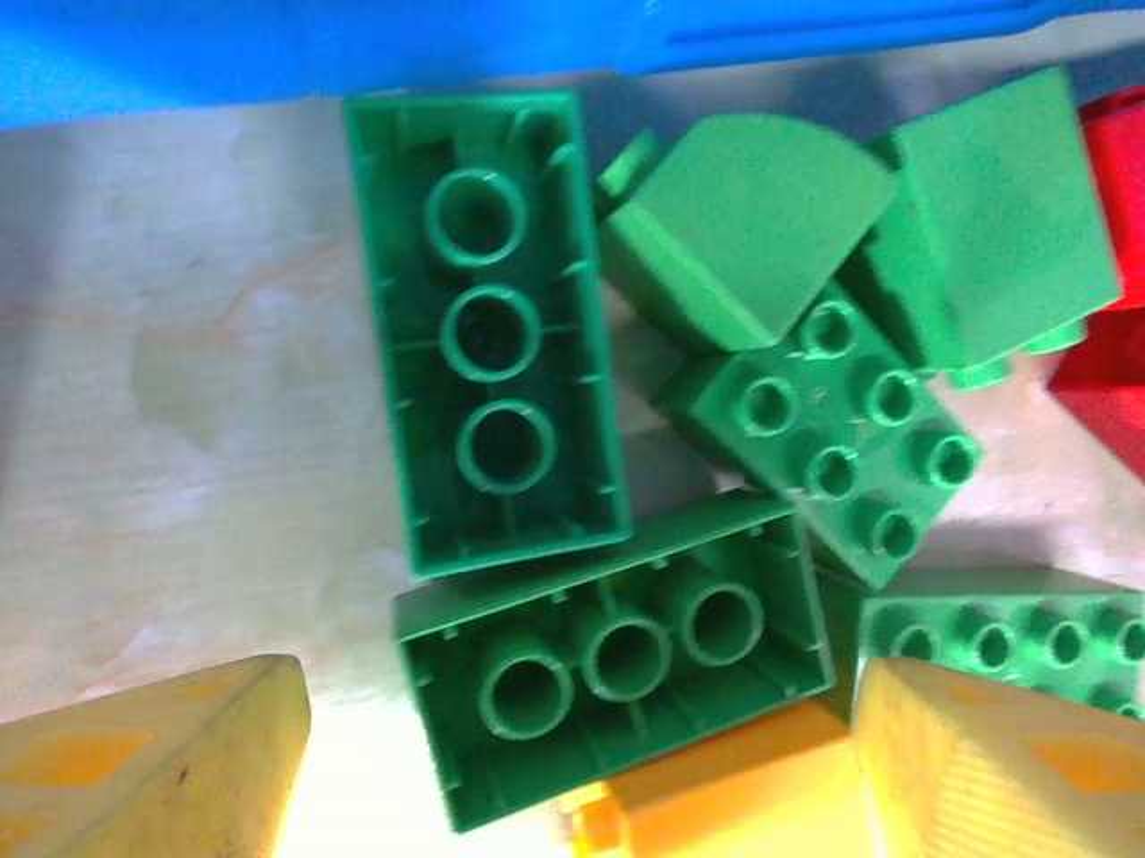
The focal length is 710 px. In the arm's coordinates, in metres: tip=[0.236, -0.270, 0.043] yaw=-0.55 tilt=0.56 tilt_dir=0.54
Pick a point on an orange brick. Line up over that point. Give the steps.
Orange brick: at (716, 805)
Going straight down, the gripper lands at: (561, 625)
Error right in the image ~ 0.020 m
Error up in the image ~ -0.024 m
Image right, in the arm's axes = (cos(yaw), sin(yaw)) = (cos(-0.55), sin(-0.55)) = (0.853, -0.523)
Image up, in the arm's axes = (-sin(yaw), cos(yaw)) = (0.523, 0.853)
Move = error right * image right + error up * image up = 0.020 * (0.853, -0.523) + (-0.024) * (0.523, 0.853) = (0.005, -0.031) m
Target = tip + move = (0.236, -0.270) + (0.005, -0.031) = (0.241, -0.301) m
Distance to move = sqrt(0.005**2 + (-0.031)**2) = 0.031 m
Lined up before the move (within 0.02 m)? 0.031 >= 0.02, so no
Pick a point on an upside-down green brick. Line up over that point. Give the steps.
Upside-down green brick: at (618, 653)
Going straight down, the gripper lands at: (561, 625)
Error right in the image ~ 0.010 m
Error up in the image ~ -0.007 m
Image right, in the arm's axes = (cos(yaw), sin(yaw)) = (cos(-0.55), sin(-0.55)) = (0.853, -0.523)
Image up, in the arm's axes = (-sin(yaw), cos(yaw)) = (0.523, 0.853)
Move = error right * image right + error up * image up = 0.010 * (0.853, -0.523) + (-0.007) * (0.523, 0.853) = (0.005, -0.011) m
Target = tip + move = (0.236, -0.270) + (0.005, -0.011) = (0.241, -0.281) m
Distance to move = sqrt(0.005**2 + (-0.011)**2) = 0.012 m
Lined up before the move (within 0.02 m)? 0.012 < 0.02, so yes
